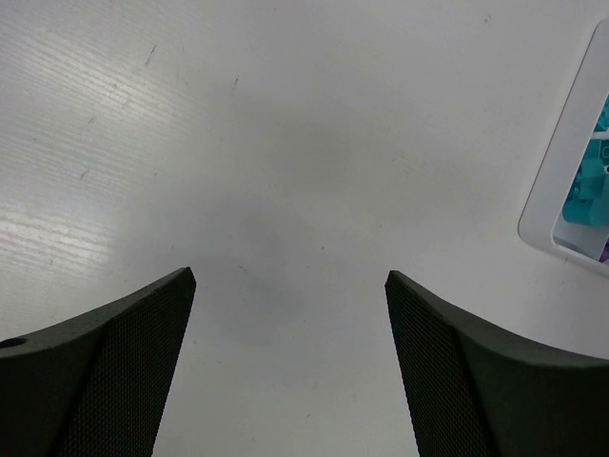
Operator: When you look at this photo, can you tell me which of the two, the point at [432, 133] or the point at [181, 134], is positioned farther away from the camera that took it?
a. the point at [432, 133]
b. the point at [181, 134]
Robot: a. the point at [432, 133]
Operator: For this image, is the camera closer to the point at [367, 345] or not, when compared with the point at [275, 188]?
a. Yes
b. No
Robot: b. No
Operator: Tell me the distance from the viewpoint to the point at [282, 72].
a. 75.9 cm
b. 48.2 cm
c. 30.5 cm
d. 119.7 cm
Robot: c. 30.5 cm
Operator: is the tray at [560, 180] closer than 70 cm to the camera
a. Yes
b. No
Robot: a. Yes
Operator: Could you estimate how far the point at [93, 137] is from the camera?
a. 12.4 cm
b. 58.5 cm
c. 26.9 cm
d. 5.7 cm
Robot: c. 26.9 cm
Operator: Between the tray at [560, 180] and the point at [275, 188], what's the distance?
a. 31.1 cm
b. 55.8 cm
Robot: a. 31.1 cm
